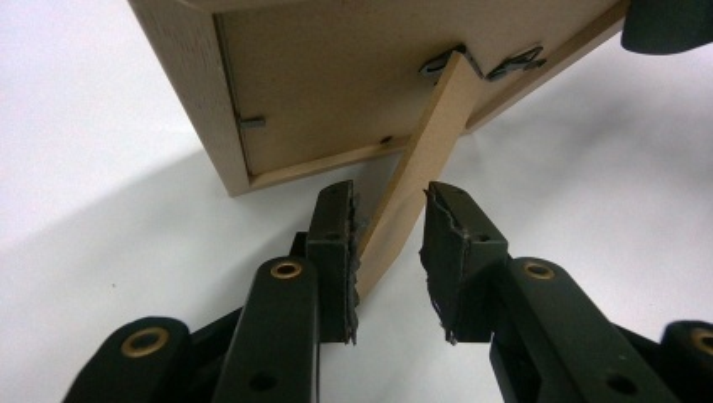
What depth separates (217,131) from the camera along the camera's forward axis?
8.8 centimetres

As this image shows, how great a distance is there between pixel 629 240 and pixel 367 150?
0.413ft

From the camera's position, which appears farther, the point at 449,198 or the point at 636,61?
the point at 636,61

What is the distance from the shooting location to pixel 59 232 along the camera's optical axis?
0.449ft

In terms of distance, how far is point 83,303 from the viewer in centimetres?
12.6

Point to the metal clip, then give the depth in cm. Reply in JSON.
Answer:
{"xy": [434, 68], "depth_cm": 9.5}

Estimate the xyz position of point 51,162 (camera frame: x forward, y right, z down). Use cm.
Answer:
(15.1, -12.7, -1.7)

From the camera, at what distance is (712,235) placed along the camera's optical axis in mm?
171

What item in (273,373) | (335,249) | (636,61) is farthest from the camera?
(636,61)

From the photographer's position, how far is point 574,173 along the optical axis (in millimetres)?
180

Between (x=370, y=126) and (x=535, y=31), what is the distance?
0.059m

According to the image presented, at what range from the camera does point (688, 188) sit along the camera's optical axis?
0.602ft

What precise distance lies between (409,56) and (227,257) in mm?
99

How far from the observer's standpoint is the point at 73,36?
0.186 metres

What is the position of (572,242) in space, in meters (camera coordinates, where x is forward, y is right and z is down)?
(0.160, 0.095, 0.018)

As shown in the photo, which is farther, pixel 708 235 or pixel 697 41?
pixel 708 235

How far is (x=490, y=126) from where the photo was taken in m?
0.188

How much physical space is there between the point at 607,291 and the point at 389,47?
13.9cm

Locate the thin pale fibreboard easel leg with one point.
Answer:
(416, 178)
